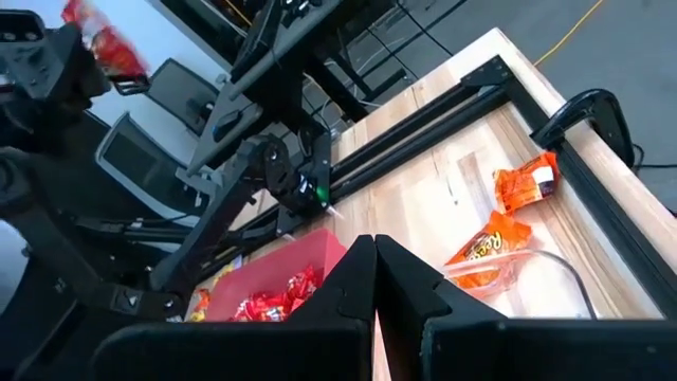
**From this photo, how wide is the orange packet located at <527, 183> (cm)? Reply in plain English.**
In reality, the orange packet located at <527, 183> is 3.9 cm wide.

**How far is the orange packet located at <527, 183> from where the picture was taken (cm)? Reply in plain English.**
The range from the camera to the orange packet located at <527, 183> is 33.8 cm.

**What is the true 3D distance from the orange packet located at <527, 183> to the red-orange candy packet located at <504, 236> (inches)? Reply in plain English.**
The vector from the orange packet located at <527, 183> to the red-orange candy packet located at <504, 236> has a length of 2.3 in.

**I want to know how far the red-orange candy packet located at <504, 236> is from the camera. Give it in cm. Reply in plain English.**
In camera coordinates, the red-orange candy packet located at <504, 236> has a depth of 33.6 cm.

